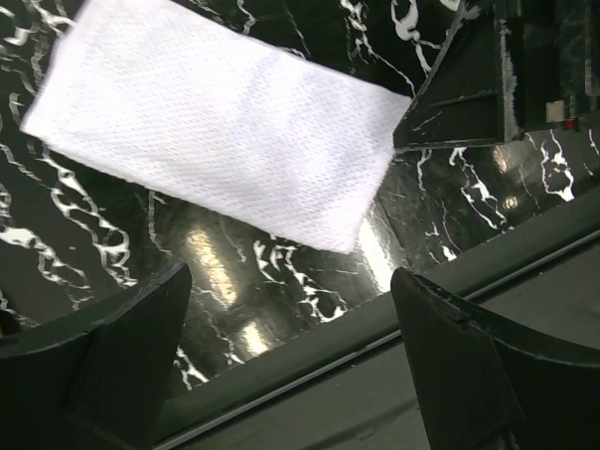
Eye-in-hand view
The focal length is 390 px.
> Say the depth of the point at x=40, y=125.
About 26.8 centimetres.
> The point at x=479, y=127 to the point at x=227, y=59, how far?
About 18.4 centimetres.
> How far away from the viewer does the point at x=121, y=65 sit?
About 28.0 centimetres.
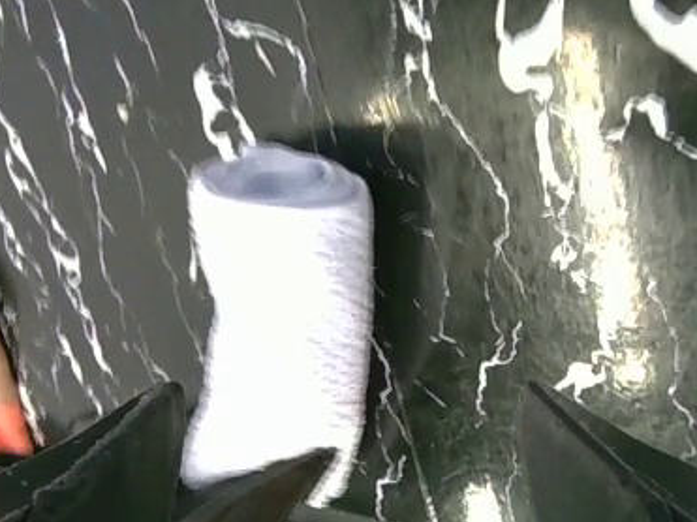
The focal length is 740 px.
> Say the depth of the point at x=309, y=138.
About 26.7 centimetres.
> The point at x=322, y=23 to the point at x=183, y=40, how far?
About 6.9 centimetres.
> How far away from the viewer does the point at x=474, y=91 sit?
About 22.2 centimetres.
